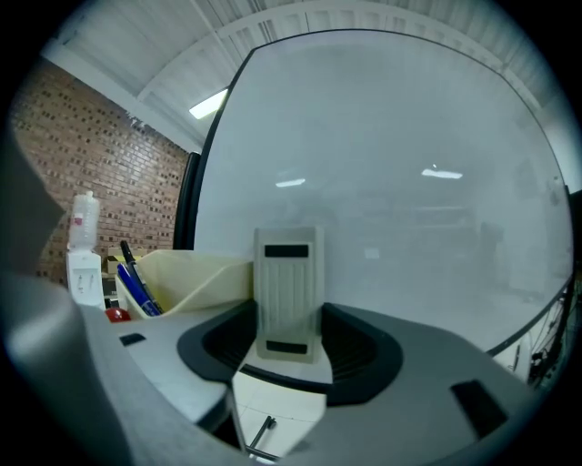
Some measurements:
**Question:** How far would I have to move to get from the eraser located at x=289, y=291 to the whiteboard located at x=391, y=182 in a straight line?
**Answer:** ~0.130 metres

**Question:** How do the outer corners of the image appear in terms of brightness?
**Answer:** Dark, almost black

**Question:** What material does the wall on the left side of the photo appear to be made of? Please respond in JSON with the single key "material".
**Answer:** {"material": "brick"}

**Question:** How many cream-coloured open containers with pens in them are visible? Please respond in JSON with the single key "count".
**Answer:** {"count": 1}

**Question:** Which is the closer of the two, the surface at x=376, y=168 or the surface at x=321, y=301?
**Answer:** the surface at x=321, y=301

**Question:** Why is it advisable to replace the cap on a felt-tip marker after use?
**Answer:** To prevent it from drying out

